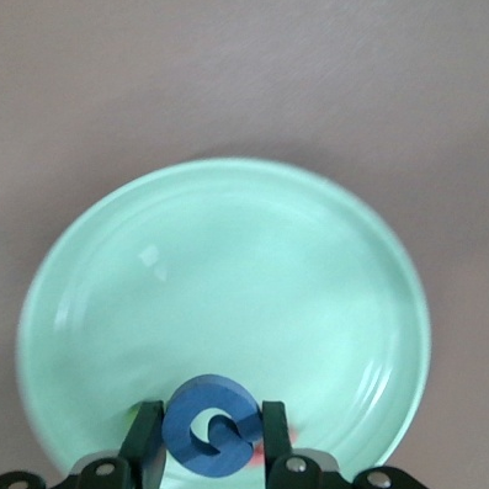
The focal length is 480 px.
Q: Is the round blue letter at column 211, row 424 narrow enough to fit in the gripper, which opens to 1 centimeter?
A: nope
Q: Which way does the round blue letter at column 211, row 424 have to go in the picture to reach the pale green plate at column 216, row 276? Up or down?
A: up
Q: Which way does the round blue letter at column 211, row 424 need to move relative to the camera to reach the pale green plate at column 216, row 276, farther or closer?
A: farther
